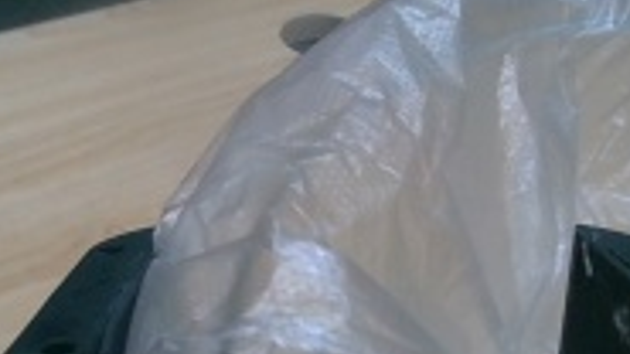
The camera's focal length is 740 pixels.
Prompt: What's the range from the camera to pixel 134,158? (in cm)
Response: ~34 centimetres.

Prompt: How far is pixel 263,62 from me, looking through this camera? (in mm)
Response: ~413 millimetres.

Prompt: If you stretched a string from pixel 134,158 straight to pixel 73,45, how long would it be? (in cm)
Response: ~11 centimetres.

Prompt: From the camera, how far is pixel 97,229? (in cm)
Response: ~31 centimetres.

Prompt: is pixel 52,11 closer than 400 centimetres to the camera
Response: Yes.

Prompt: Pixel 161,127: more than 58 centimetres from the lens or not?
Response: No.

